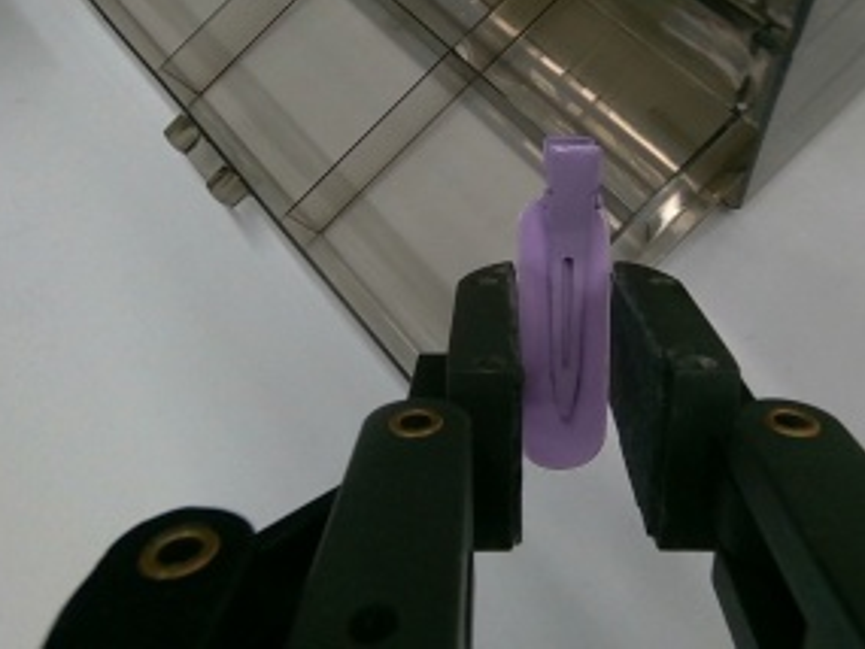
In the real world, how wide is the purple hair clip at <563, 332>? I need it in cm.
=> 1.2
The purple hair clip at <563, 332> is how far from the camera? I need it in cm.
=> 9.2
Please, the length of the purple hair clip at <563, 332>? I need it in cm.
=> 4.7
